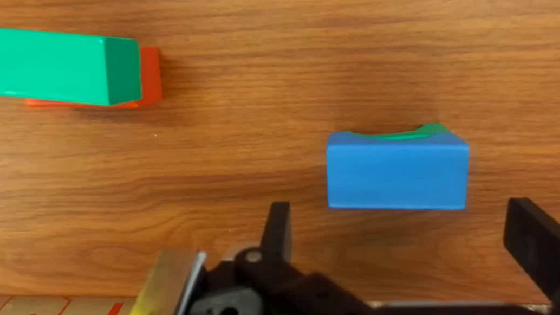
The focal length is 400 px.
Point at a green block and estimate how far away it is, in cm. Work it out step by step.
Location: (76, 68)
Edge pixels: (60, 101), (66, 33)
Apparent span = √((66 - 60)² + (101 - 33)²) = 68 px
True span ≈ 3.0 cm
Distance from the camera = focal length × true span / apparent span = 400 × 3.0 / 68 = 17.6 cm
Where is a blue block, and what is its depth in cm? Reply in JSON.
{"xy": [410, 186], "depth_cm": 17.1}
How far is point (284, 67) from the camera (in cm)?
23.1
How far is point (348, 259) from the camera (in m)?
0.27
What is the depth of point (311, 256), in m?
0.27
